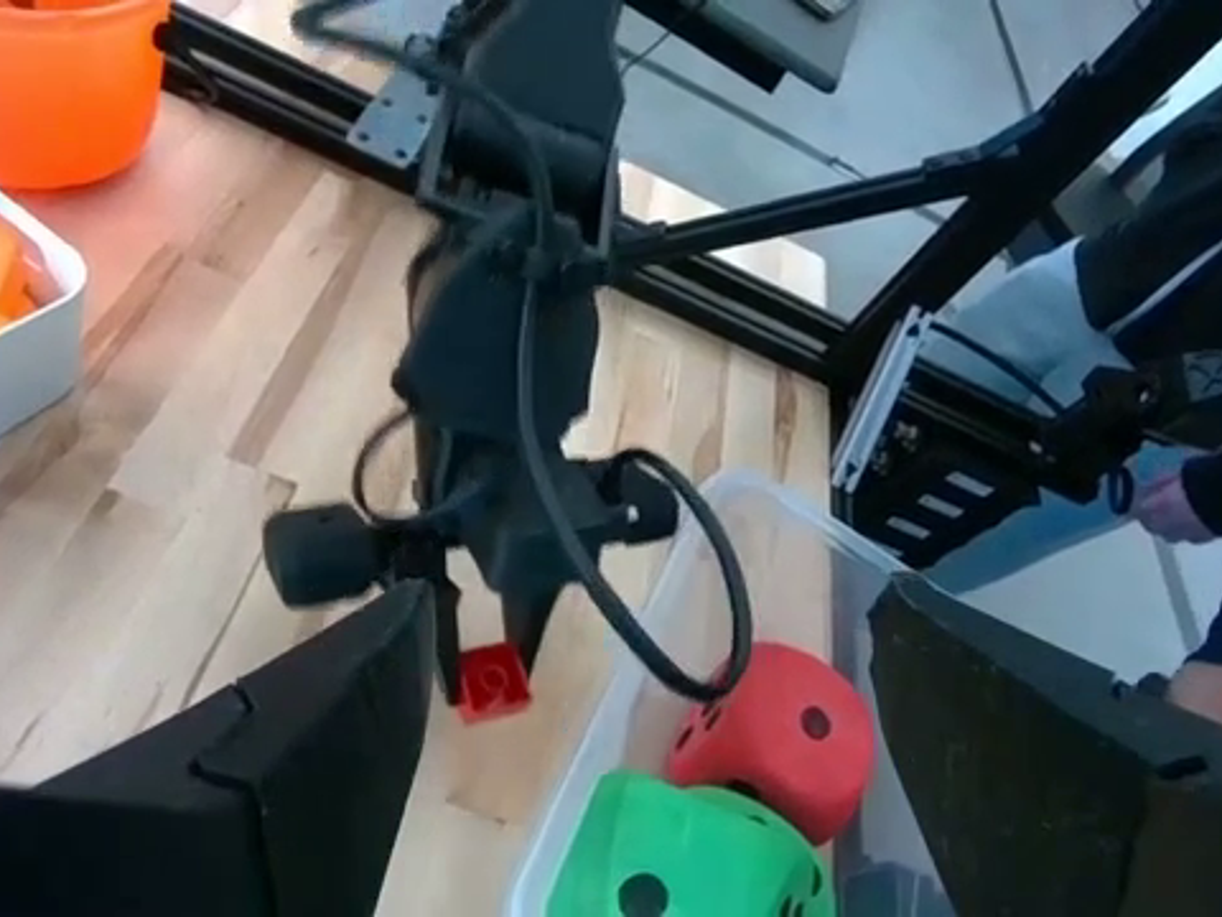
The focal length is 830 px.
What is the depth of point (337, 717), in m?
0.073
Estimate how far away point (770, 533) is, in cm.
45.3
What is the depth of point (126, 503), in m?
0.428
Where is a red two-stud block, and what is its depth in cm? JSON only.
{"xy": [497, 696], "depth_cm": 39.8}
